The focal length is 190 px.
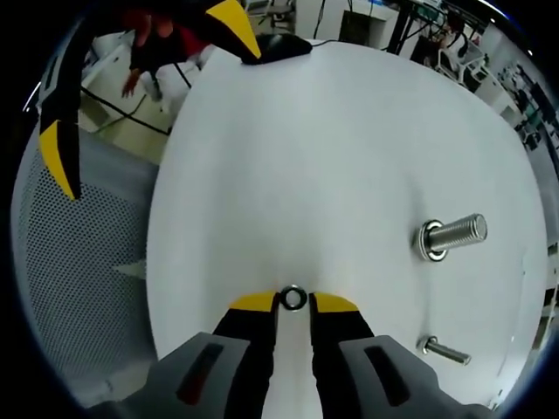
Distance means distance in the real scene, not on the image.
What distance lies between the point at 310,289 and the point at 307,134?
13.4 centimetres

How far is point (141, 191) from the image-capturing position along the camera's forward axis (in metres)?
0.145

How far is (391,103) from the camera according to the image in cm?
18.0

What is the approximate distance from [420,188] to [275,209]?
0.464 ft

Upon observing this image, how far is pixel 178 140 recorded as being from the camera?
167mm

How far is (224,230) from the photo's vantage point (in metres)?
0.139

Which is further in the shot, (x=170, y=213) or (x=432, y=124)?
(x=432, y=124)

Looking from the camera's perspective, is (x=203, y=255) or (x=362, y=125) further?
(x=362, y=125)

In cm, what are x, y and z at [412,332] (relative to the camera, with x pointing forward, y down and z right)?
(11.0, 10.4, 11.1)

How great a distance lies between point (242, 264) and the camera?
0.132m

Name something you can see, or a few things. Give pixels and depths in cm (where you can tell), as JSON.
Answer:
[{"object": "small upright bolt", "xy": [445, 352]}, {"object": "small washer", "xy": [294, 298], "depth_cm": 12.4}, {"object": "large upright bolt", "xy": [447, 234]}]

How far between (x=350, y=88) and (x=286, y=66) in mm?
95

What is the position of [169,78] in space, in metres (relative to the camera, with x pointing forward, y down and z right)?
(0.581, -0.655, -0.570)

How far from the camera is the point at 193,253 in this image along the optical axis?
13.4cm

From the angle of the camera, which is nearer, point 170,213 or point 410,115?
point 170,213

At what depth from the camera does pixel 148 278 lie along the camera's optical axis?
0.128 m

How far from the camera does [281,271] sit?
0.130 meters

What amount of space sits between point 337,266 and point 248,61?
0.284 metres
